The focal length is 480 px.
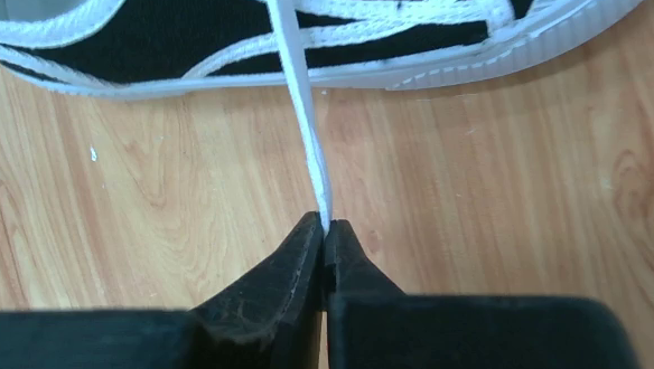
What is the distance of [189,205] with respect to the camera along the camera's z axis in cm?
22.1

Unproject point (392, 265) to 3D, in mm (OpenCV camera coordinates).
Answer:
(27, 33, 196)

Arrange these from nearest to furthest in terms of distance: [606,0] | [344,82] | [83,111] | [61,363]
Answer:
[61,363] → [606,0] → [344,82] → [83,111]

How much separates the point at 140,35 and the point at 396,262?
4.91 inches

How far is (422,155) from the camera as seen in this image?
0.19 meters

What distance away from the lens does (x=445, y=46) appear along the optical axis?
0.14 metres

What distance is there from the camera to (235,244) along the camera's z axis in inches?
8.54

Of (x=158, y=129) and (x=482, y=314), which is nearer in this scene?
(x=482, y=314)

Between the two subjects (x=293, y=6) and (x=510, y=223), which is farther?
(x=510, y=223)

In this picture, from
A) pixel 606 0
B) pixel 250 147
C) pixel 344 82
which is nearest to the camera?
pixel 606 0

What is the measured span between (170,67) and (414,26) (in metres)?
0.08

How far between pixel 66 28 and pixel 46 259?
15.7 centimetres

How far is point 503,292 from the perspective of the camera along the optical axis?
0.18 m

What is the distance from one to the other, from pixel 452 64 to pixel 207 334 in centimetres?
12.8

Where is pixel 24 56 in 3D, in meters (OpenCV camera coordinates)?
(-0.093, -0.039, 0.149)

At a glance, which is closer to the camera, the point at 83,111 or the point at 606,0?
the point at 606,0

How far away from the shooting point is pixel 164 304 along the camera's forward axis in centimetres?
23.4

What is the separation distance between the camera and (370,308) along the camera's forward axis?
0.03 meters

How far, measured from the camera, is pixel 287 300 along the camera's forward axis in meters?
0.09

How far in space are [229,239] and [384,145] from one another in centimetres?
8.3

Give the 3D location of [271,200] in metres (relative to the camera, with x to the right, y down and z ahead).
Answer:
(-0.024, 0.007, 0.208)

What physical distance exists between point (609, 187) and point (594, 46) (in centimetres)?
5.0

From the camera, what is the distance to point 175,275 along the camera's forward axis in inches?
9.03
